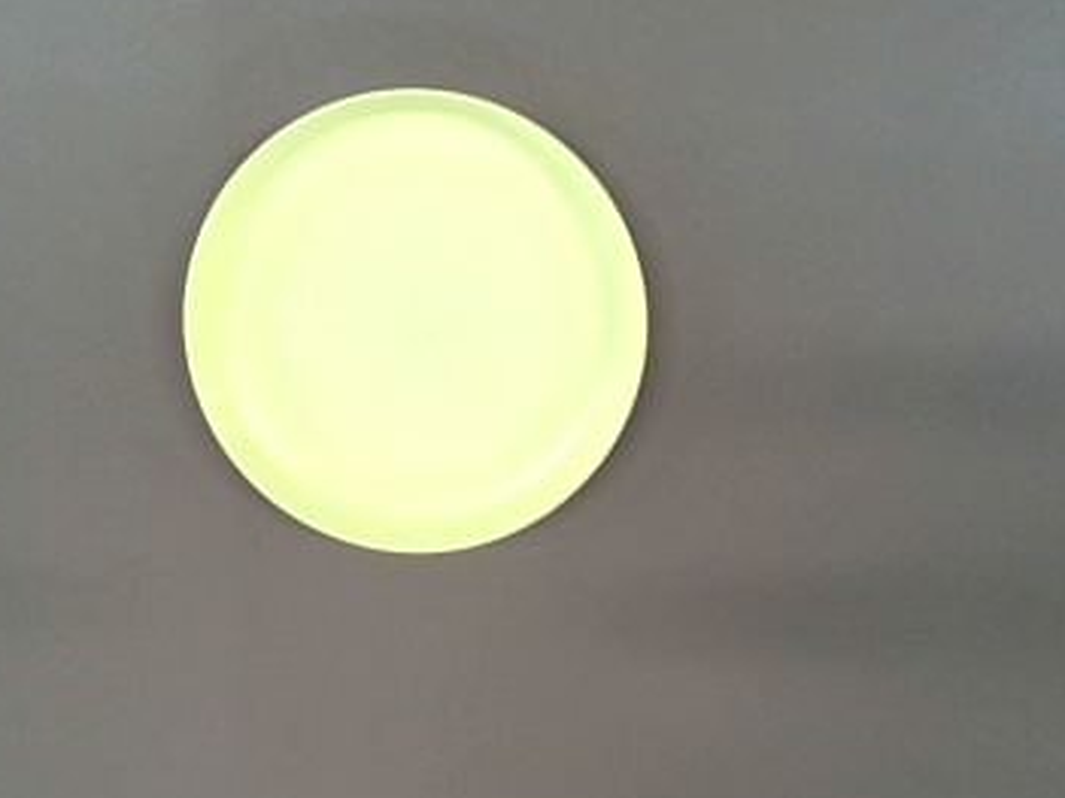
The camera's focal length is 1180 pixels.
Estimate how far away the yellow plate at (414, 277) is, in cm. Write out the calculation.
True size ~ 18.5 cm
Edge pixels: (415, 89), (415, 550)
Apparent size = 550 - 89 = 461 px
Distance = focal length * true size / apparent size = 1180 * 18.5 / 461 = 47.4 cm
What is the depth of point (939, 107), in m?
0.447
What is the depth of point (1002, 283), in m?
0.470
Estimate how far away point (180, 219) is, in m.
0.470
